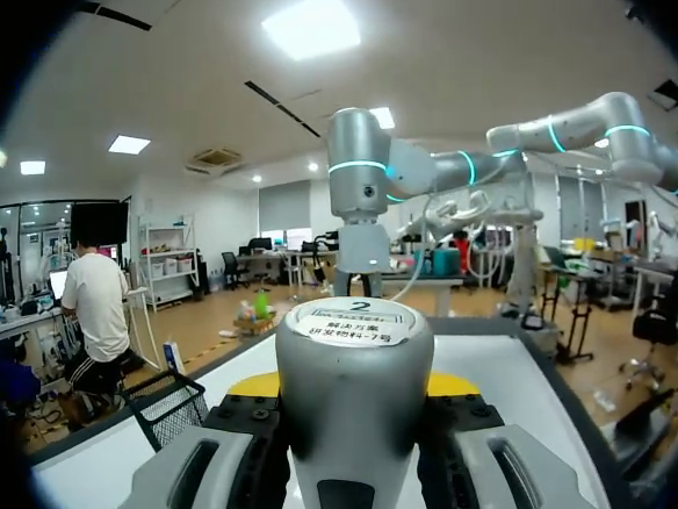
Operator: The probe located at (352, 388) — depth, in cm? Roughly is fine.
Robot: 6
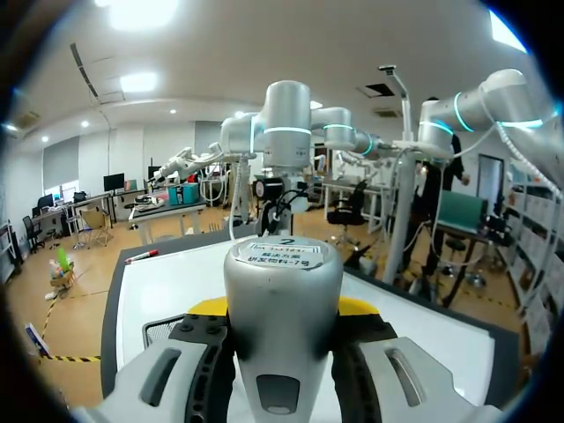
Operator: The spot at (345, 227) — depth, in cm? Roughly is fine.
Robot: 243
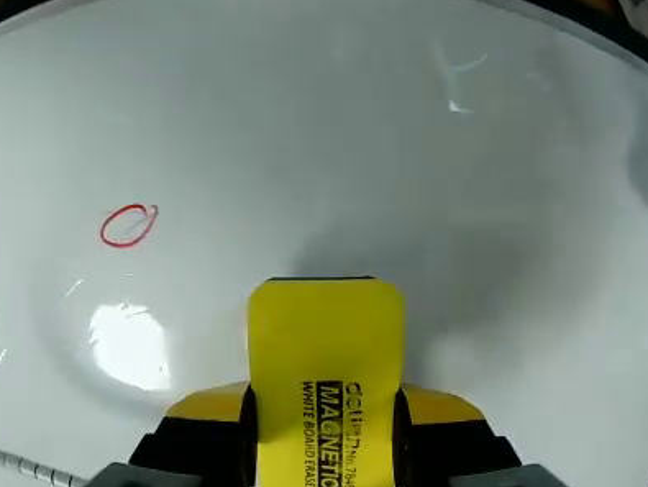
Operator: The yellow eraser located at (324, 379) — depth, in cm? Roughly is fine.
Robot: 9
